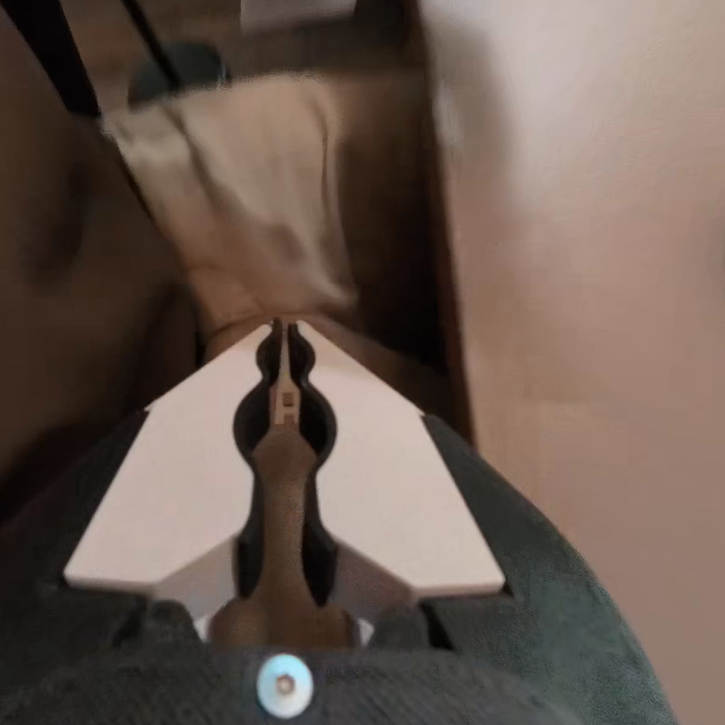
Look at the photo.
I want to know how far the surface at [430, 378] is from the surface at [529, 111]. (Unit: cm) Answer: 11.1
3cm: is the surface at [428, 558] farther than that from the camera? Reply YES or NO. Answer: YES
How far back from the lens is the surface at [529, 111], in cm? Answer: 15.4
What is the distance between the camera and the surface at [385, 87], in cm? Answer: 27.1
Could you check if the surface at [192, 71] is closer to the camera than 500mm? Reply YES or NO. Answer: NO
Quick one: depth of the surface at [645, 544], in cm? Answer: 13.2
